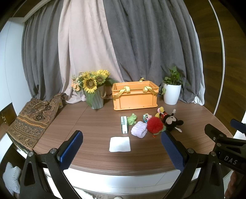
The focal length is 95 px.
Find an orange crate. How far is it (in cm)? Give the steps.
Position in the image: (135, 95)
Edge pixels: (111, 96), (158, 92)
Size in pixels = sqrt((158 - 111)**2 + (96 - 92)**2) = 47 px
Physical size ~ 28.9 cm
Distance from the camera = focal length * physical size / size in pixels = 95 * 28.9 / 47 = 58.4 cm
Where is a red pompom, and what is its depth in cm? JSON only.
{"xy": [154, 125], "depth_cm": 37.8}
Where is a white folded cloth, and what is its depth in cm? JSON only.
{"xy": [119, 144], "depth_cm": 36.2}
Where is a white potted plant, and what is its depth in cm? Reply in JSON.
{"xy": [172, 90], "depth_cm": 56.7}
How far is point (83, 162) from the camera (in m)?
0.286
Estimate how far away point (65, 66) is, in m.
0.650
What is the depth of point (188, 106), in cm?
57.8
